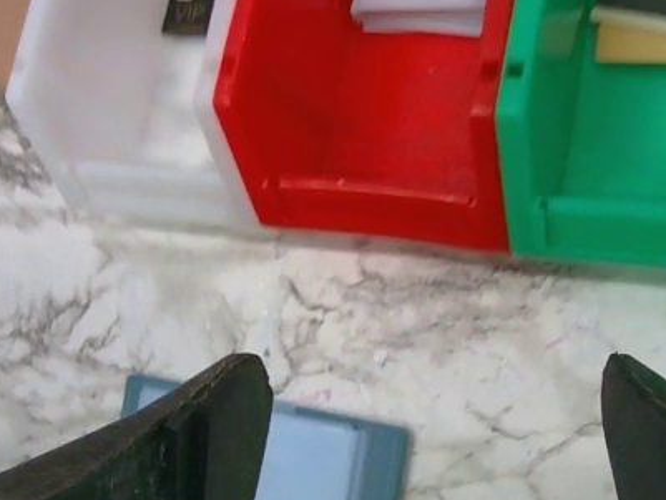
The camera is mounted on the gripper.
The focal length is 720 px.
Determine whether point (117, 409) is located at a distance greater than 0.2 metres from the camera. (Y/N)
Y
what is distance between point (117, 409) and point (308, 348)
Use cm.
Around 11.8 centimetres.
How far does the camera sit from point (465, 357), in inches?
About 12.4 inches.
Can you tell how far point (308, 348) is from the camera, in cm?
Around 35.5 centimetres.
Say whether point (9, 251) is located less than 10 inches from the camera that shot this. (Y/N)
N
